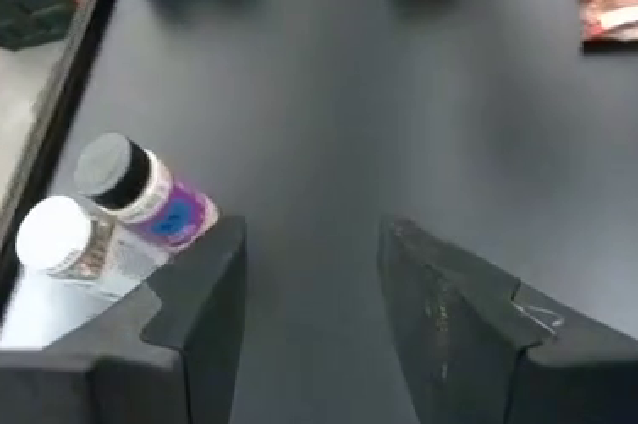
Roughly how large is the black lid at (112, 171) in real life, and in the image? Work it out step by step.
True span: about 4.4 cm
Endpoints: (80, 152), (143, 189)
Apparent span = sqrt((143 - 80)^2 + (189 - 152)^2) = 73 px
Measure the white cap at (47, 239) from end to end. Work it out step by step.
True span: about 4.5 cm
Endpoints: (22, 264), (80, 207)
Apparent span = sqrt((80 - 22)^2 + (264 - 207)^2) = 81 px
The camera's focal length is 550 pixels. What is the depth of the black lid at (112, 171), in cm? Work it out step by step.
Depth = focal length * true span / apparent span = 550 * 4.4 / 73 = 33.2 cm
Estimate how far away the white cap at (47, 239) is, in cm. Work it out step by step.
Depth = focal length * true span / apparent span = 550 * 4.5 / 81 = 30.6 cm
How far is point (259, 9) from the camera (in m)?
0.494
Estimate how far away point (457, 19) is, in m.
0.400
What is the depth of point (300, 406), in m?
0.315
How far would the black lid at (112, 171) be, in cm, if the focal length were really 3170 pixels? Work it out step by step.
Depth = focal length * true span / apparent span = 3170 * 4.4 / 73 = 191.1 cm
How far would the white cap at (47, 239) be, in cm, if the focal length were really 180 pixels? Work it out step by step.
Depth = focal length * true span / apparent span = 180 * 4.5 / 81 = 10.0 cm
